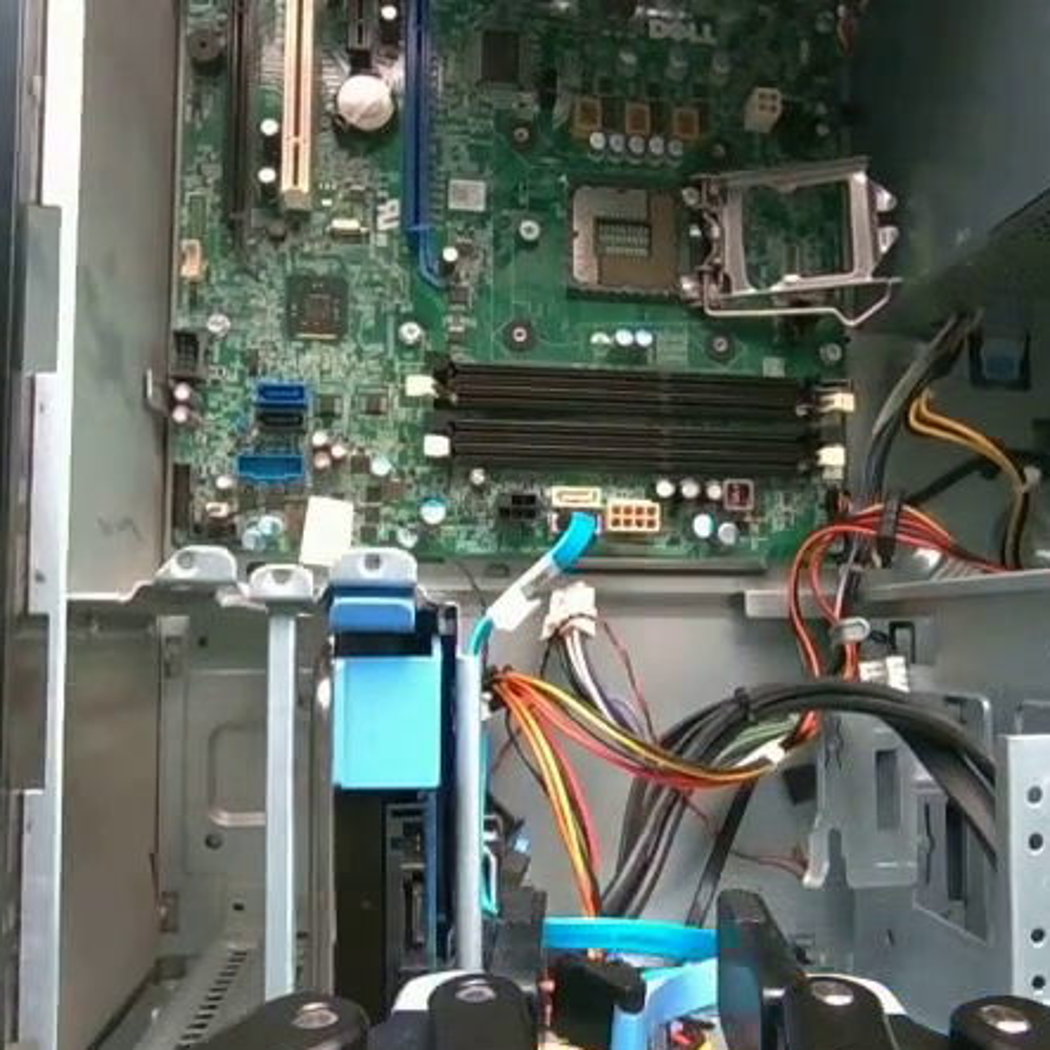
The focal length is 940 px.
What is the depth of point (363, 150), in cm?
33.6
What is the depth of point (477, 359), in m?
0.337
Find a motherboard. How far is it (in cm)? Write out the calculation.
Location: (461, 330)
Endpoints: (178, 274), (799, 285)
Apparent size = √((799 - 178)² + (285 - 274)²) = 621 px
Actual size ≈ 21.8 cm
Depth = focal length × actual size / apparent size = 940 × 21.8 / 621 = 33.0 cm
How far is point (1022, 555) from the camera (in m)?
0.368
